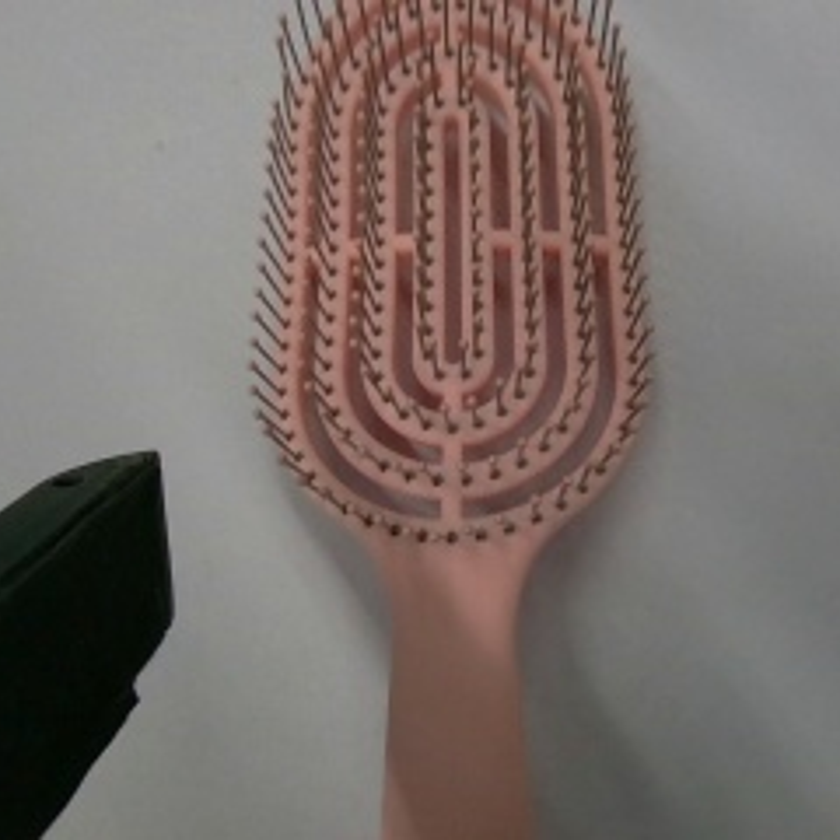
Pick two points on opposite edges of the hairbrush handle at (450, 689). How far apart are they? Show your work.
Real size ≈ 2.0 cm
Endpoints: (390, 689), (519, 689)
Apparent size = 519 - 390 = 129 px
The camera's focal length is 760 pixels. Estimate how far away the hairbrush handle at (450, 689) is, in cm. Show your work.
Depth = focal length × real size / apparent size = 760 × 2.0 / 129 = 11.8 cm
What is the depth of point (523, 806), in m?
0.111
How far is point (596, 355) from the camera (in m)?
0.144
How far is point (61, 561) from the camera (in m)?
0.068
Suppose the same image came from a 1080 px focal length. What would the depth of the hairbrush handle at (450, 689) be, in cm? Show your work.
Depth = focal length × real size / apparent size = 1080 × 2.0 / 129 = 16.7 cm
